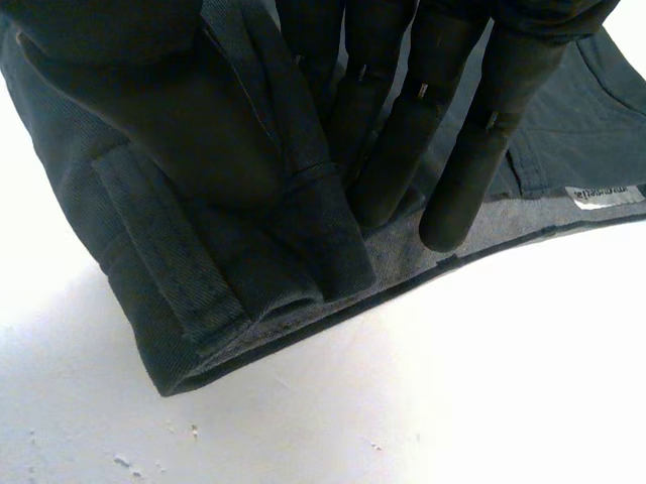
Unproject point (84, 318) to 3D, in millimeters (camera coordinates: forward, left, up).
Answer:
(109, 65, -22)

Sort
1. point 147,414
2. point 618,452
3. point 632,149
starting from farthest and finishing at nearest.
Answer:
point 632,149 > point 618,452 > point 147,414

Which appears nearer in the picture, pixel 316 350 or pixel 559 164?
pixel 316 350

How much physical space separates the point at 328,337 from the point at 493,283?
76 mm

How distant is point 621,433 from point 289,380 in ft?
0.443

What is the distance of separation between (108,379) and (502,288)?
0.471 feet

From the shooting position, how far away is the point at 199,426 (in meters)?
0.108

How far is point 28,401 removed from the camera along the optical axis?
0.098 m

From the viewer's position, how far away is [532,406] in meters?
0.145

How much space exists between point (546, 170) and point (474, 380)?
0.370 ft

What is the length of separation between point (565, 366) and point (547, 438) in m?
0.030

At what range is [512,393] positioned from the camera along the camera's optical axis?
0.474 feet

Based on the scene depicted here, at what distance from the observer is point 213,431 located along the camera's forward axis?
0.109m

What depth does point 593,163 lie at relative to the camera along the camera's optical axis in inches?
8.25

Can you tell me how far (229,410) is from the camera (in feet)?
0.367

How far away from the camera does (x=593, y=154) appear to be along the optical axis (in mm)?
212

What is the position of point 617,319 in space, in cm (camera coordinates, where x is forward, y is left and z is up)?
(17.6, -13.3, -3.6)

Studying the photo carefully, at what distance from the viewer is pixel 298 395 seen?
120mm

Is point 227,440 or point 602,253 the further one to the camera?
point 602,253

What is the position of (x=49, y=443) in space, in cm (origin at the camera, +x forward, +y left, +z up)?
(9.6, 6.6, -5.0)

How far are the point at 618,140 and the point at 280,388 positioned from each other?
0.765ft

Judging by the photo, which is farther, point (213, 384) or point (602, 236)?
point (602, 236)

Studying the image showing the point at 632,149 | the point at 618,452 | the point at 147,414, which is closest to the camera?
the point at 147,414
